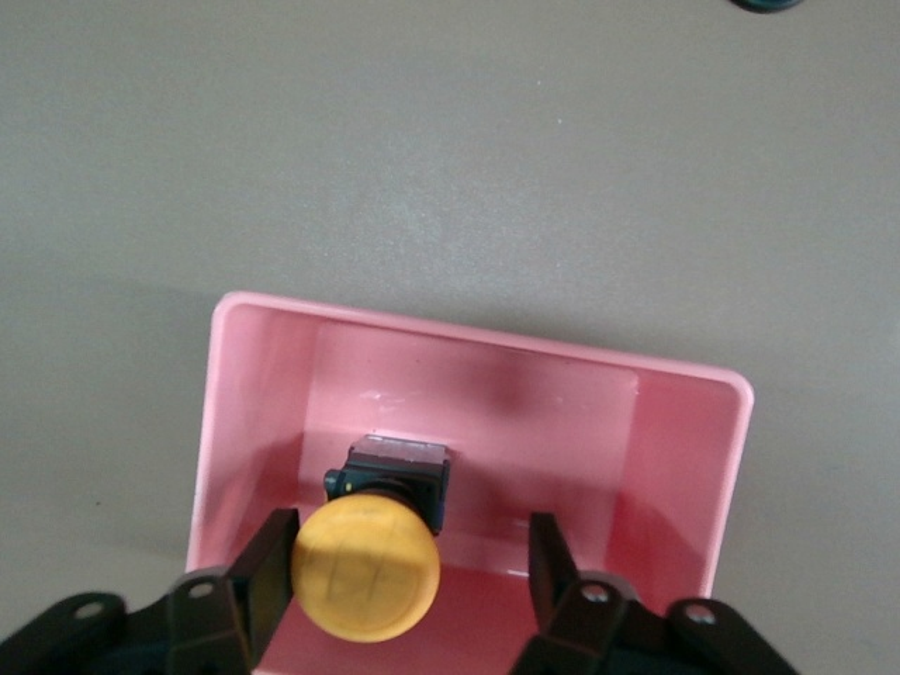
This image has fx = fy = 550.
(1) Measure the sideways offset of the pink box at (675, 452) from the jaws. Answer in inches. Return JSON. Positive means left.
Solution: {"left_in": -3.3}
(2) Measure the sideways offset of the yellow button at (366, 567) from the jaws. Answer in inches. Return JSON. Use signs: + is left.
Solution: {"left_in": 0.5}
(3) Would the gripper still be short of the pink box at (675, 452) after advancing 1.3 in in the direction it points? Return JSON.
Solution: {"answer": false}
